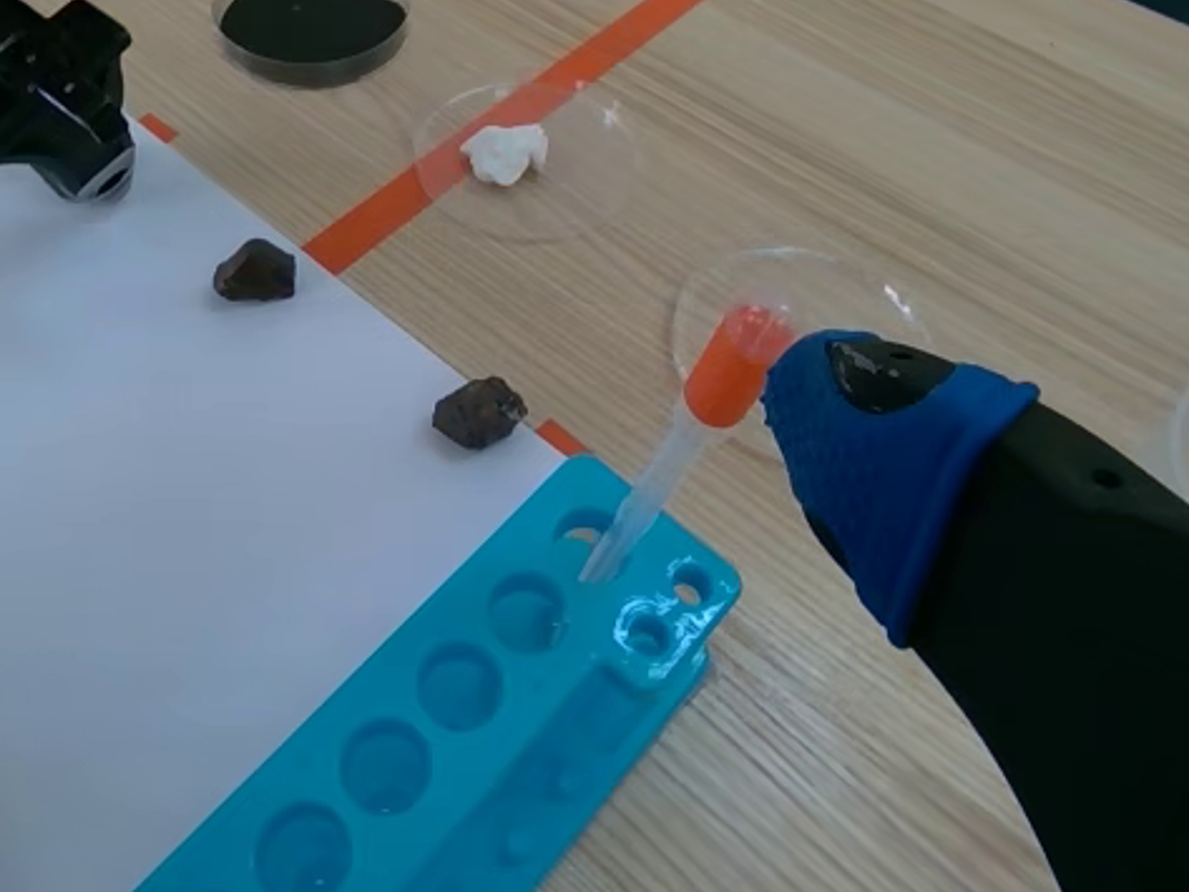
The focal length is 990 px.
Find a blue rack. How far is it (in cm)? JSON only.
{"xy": [476, 750], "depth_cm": 24.9}
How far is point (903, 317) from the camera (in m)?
0.36
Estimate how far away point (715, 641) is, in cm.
28.8
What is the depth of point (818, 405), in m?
0.11
